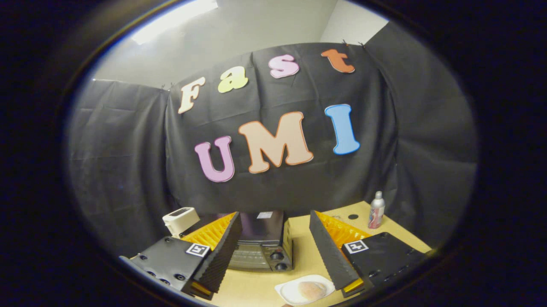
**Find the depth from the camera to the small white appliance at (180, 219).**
20.8 inches

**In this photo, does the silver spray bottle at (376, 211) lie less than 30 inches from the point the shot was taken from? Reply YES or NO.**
YES

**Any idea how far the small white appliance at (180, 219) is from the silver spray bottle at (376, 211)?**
35.4 inches

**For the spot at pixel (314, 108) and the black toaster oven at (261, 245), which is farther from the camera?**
the spot at pixel (314, 108)

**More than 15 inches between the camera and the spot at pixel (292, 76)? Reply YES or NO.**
YES

